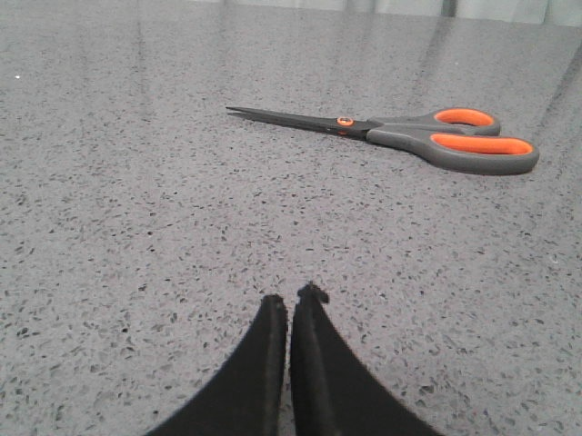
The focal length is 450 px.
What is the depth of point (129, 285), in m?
0.174
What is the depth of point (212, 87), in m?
0.343
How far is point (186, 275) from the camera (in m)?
0.181
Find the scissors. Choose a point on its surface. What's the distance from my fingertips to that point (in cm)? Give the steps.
Where the fingertips would meet: at (289, 327), depth ≈ 11.6 cm
Scissors: at (401, 138), depth ≈ 28.4 cm
Ahead = object depth − fingertip depth = 28.4 − 11.6 = 16.8 cm
Right of the fingertips ≈ 7.0 cm
Down from the fingertips ≈ -7.2 cm
Distance = √(ahead² + right² + down²) = √(16.8² + 7.0² + (-7.2)²) = 19.6 cm
